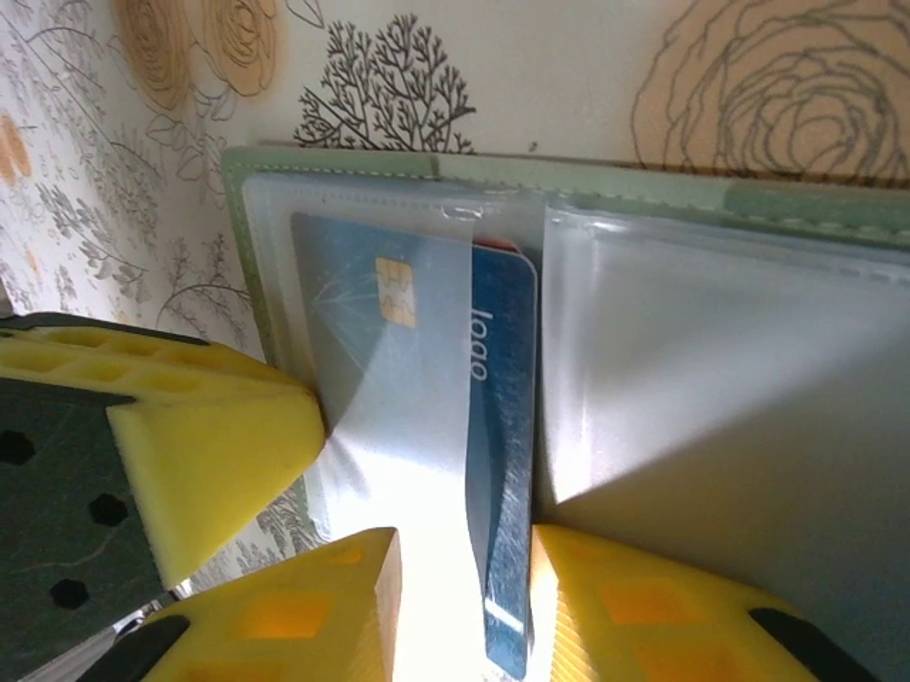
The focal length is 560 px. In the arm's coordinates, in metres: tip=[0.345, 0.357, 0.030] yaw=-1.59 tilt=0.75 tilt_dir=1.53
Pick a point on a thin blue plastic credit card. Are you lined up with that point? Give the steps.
Thin blue plastic credit card: pixel (501, 426)
Going straight down, the gripper lands at: (494, 528)
Offset right in the picture: about 0.002 m
Offset up in the picture: about 0.022 m
Picture right, in the arm's axes = (cos(yaw), sin(yaw)) = (cos(-1.59), sin(-1.59)) = (-0.019, -1.000)
Picture up, in the arm's axes = (-sin(yaw), cos(yaw)) = (1.000, -0.019)
Move = offset right * picture right + offset up * picture up = 0.002 * (-0.019, -1.000) + 0.022 * (1.000, -0.019) = (0.022, -0.002) m
Goal = tip + move = (0.345, 0.357) + (0.022, -0.002) = (0.367, 0.355) m
Distance to move = sqrt(0.022^2 + (-0.002)^2) = 0.022 m
Lined up (within 0.02 m)? 0.022 >= 0.02, so no
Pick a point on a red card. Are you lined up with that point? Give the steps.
Red card: pixel (501, 245)
Going straight down, the gripper lands at: (494, 528)
Offset right in the picture: about 0.000 m
Offset up in the picture: about 0.051 m
Picture right, in the arm's axes = (cos(yaw), sin(yaw)) = (cos(-1.59), sin(-1.59)) = (-0.019, -1.000)
Picture up, in the arm's axes = (-sin(yaw), cos(yaw)) = (1.000, -0.019)
Move = offset right * picture right + offset up * picture up = 0.000 * (-0.019, -1.000) + 0.051 * (1.000, -0.019) = (0.051, -0.001) m
Goal = tip + move = (0.345, 0.357) + (0.051, -0.001) = (0.396, 0.356) m
Distance to move = sqrt(0.051^2 + (-0.001)^2) = 0.051 m
Lined up (within 0.02 m)? 0.051 >= 0.02, so no
